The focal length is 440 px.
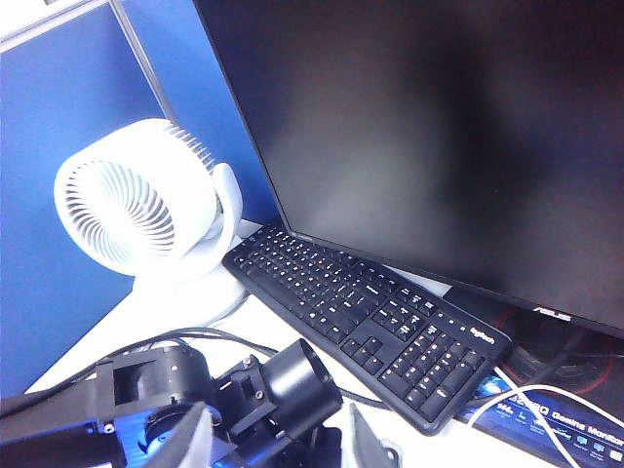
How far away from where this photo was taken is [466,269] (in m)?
0.425

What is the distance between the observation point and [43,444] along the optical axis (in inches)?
10.35

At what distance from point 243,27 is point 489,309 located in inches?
16.89

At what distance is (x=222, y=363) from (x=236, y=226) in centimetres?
20.9

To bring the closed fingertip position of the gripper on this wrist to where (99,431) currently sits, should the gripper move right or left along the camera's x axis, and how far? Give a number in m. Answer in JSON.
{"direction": "left", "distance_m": 0.116}

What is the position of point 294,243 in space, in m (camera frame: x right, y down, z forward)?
(-0.037, 0.017, 0.722)

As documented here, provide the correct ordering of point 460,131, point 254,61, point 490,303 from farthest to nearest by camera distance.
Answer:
point 490,303 → point 254,61 → point 460,131

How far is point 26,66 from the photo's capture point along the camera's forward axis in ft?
1.893

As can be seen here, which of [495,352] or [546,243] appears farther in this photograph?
[495,352]

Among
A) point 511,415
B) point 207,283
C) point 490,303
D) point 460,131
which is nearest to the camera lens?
point 460,131

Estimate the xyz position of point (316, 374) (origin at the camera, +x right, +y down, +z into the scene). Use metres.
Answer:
(-0.001, 0.099, 0.308)

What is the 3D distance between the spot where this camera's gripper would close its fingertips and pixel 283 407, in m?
0.227

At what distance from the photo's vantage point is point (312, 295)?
0.628 metres

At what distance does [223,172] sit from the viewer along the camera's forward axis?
656mm

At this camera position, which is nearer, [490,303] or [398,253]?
[398,253]

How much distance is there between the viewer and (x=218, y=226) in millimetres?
715

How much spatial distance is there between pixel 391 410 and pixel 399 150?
1.031ft

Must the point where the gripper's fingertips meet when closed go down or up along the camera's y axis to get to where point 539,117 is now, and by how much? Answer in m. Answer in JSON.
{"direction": "up", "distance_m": 0.109}

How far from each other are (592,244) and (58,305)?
70.9cm

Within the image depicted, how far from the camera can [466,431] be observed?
0.480 m

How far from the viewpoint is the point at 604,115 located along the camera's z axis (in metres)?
0.256

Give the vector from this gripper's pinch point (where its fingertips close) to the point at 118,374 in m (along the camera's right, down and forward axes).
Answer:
(-0.116, 0.052, 0.183)

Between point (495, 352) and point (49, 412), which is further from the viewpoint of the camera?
point (495, 352)

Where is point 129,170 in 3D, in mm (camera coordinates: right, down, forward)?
(-253, -84, 598)

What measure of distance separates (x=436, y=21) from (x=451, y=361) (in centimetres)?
36.4

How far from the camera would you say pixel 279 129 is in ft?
1.401

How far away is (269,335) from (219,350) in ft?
0.243
